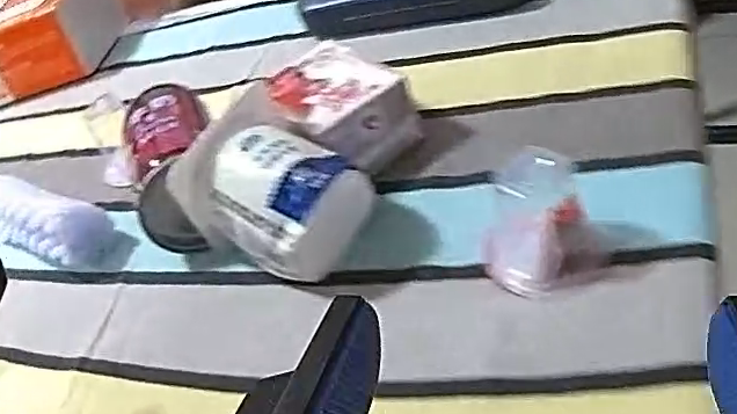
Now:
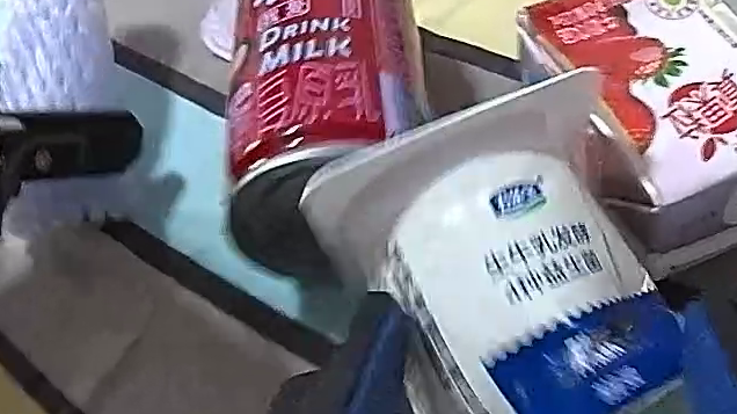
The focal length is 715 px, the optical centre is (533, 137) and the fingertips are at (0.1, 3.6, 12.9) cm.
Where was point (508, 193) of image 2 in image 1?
[247, 141]
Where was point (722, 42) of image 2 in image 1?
[348, 66]
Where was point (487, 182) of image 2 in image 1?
[237, 140]
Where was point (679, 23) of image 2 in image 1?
[328, 67]
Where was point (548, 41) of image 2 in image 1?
[269, 99]
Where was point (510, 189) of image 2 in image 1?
[248, 139]
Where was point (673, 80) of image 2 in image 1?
[323, 90]
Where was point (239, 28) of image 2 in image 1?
[131, 168]
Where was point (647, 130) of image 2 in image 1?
[309, 115]
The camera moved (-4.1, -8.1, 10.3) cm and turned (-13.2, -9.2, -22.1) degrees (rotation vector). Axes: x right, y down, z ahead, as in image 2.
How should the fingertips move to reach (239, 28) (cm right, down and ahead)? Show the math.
Same point in image 1: (131, 168)
Lens distortion: too large to triangulate
Depth by eye ≈ 16.6 cm
Right of the camera ≈ -7.3 cm
Down from the camera ≈ -2.7 cm
Offset = (right, down, depth) - fingertips = (-7.3, -2.7, 16.6) - (0.1, 3.6, 12.9) = (-7.4, -6.3, 3.7) cm
If I closed now, would that point be between the fingertips? no
